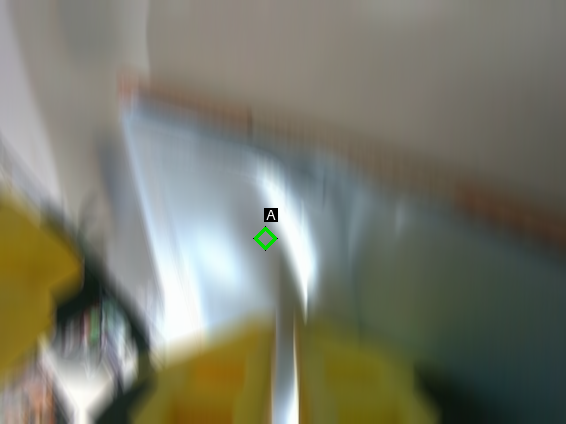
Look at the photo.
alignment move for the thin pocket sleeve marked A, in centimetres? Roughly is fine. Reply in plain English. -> Approximately 1 cm left and 3 cm up.
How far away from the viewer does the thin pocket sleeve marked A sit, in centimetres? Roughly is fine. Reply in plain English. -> Its depth is about 9 cm.
